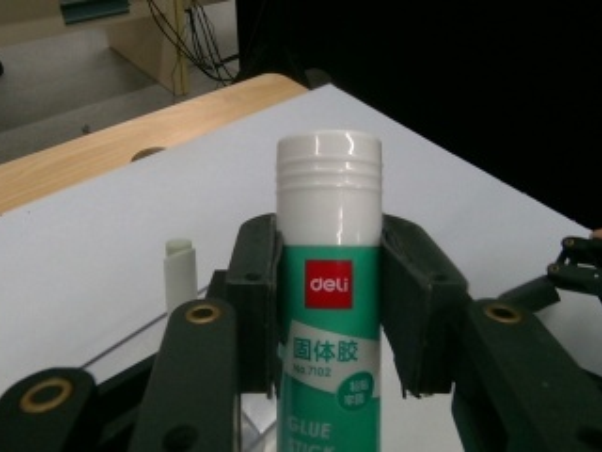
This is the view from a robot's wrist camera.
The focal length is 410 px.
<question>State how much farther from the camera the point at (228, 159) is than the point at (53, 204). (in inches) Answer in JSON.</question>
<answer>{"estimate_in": 2.8}</answer>
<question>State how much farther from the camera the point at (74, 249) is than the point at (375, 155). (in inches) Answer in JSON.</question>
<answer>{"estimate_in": 8.8}</answer>
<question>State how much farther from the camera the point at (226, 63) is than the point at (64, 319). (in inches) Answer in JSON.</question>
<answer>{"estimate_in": 60.2}</answer>
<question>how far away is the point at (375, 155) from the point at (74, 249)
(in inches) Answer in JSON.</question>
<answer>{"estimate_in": 11.6}</answer>
